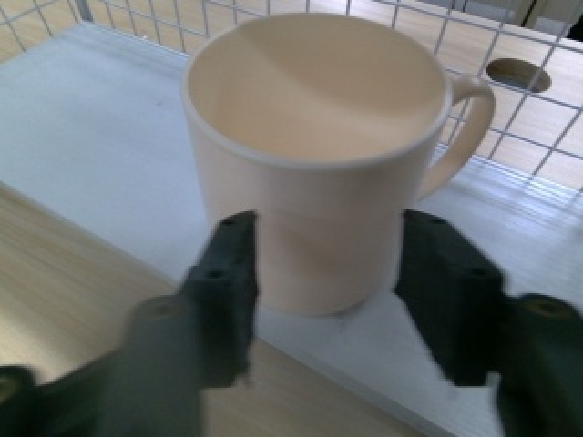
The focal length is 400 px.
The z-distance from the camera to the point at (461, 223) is 20.3 centimetres.
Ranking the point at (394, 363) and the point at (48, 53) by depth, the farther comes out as the point at (48, 53).
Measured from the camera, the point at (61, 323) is 18.2 centimetres away.
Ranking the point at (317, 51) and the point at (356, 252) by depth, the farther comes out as the point at (317, 51).
